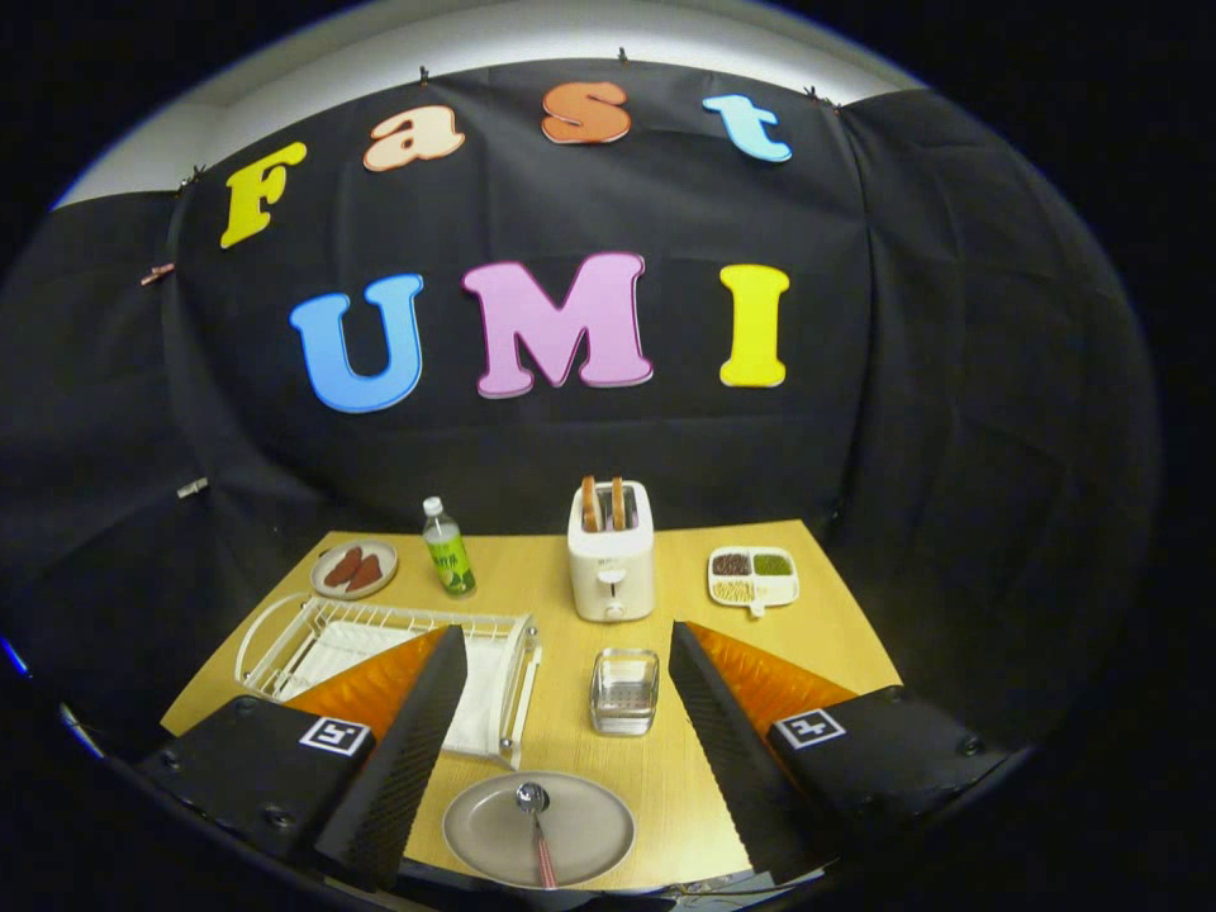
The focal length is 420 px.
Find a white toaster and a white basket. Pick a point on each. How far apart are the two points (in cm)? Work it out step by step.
White toaster: at (613, 559), depth ≈ 51.4 cm
White basket: at (342, 631), depth ≈ 54.9 cm
Offset in the image plane ≈ 45.3 cm
Depth offset = 54.9 - 51.4 = 3.5 cm
Total distance = √(offset in the image plane² + depth offset²) = √(45.3² + 3.5²) = 45.4 cm
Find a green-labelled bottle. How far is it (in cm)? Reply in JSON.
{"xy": [443, 542], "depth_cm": 59.5}
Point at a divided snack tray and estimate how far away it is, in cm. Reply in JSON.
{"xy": [754, 580], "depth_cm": 58.8}
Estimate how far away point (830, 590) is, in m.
0.544
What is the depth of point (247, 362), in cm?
71.8
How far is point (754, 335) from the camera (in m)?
0.729
